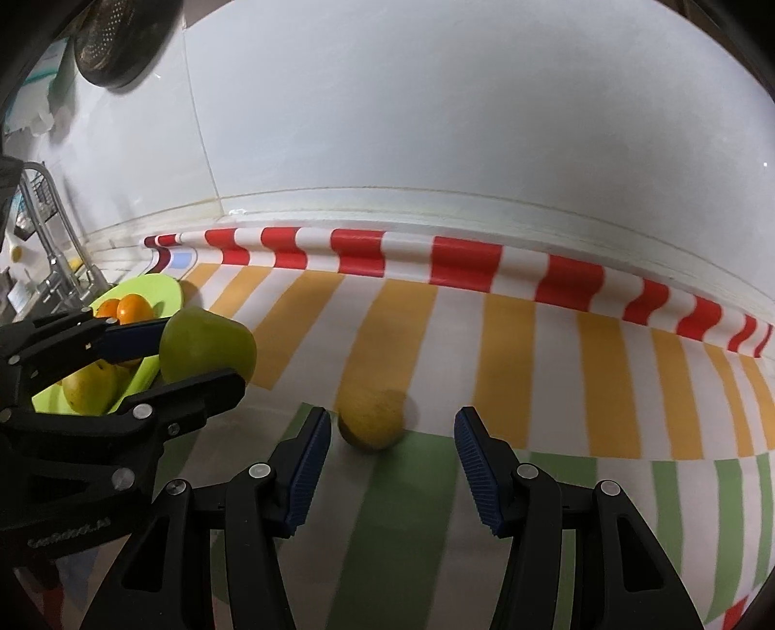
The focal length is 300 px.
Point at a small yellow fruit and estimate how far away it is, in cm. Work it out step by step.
Location: (369, 416)
Edges: (339, 419), (403, 421)
Apparent span = √((403 − 339)² + (421 − 419)²) = 64 px
Actual span ≈ 2.7 cm
Depth = focal length × actual span / apparent span = 300 × 2.7 / 64 = 12.7 cm
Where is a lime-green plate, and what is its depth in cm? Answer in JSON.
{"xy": [162, 291], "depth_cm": 20.6}
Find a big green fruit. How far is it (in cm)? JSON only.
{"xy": [200, 342], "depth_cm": 10.1}
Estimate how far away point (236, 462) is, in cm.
12.3
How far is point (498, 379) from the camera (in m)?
0.15
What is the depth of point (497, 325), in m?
0.17
